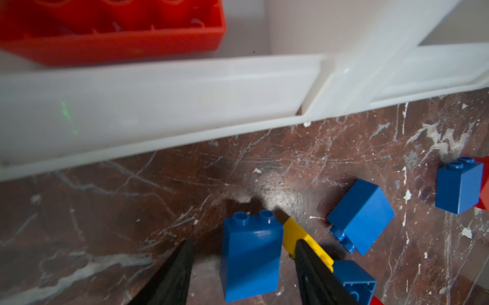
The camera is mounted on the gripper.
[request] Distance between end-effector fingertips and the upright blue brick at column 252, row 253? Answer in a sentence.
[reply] The upright blue brick at column 252, row 253 is located 0.6 centimeters from the end effector's fingertips.
